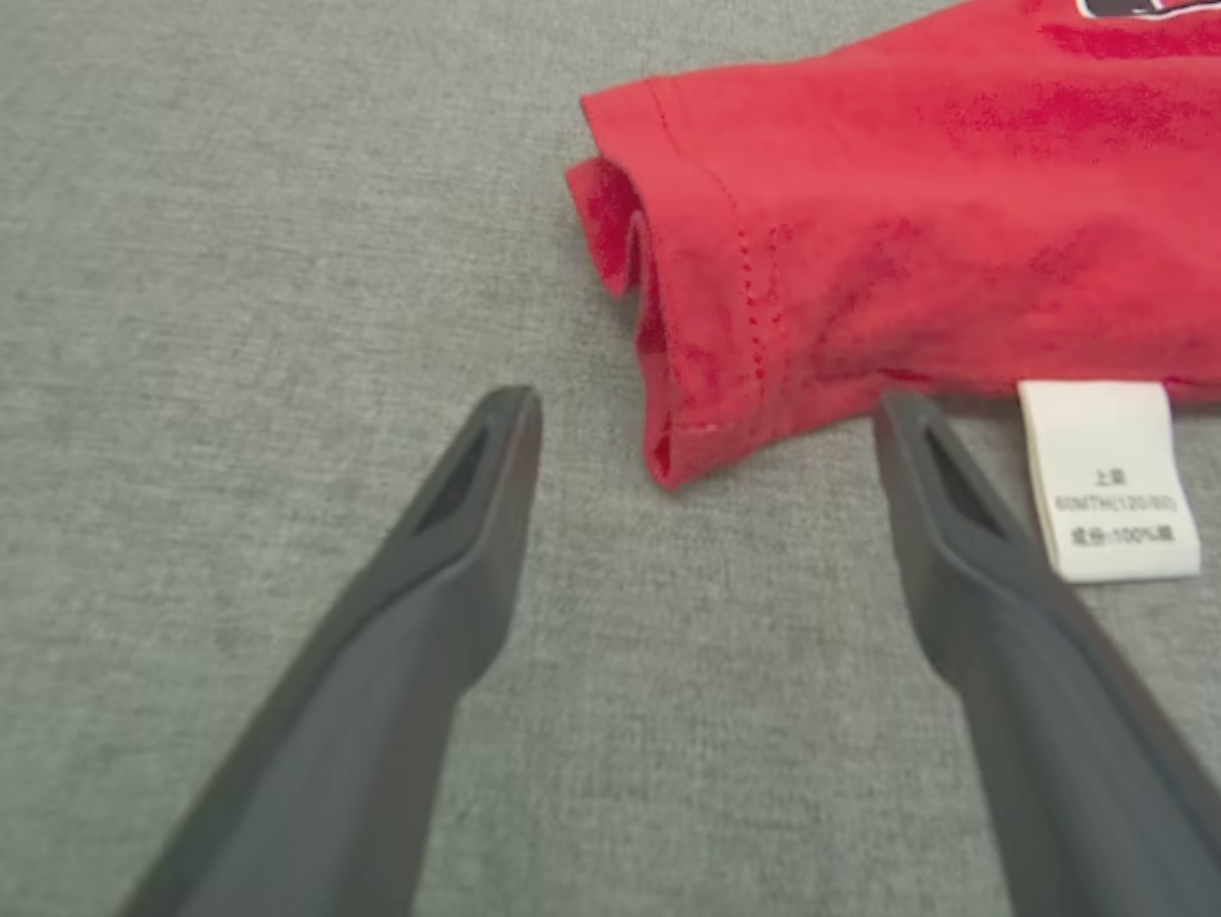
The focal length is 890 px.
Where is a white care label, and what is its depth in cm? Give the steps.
Pixel: (1108, 478)
Opposite edges: (1092, 382), (1128, 583)
Span in pixels = √((1128 - 1092)² + (583 - 382)²) = 204 px
Real span ≈ 3.2 cm
Depth = focal length × real span / span in pixels = 890 × 3.2 / 204 = 14.0 cm
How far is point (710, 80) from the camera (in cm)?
16.7
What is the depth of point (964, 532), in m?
0.083
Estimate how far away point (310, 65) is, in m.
0.192
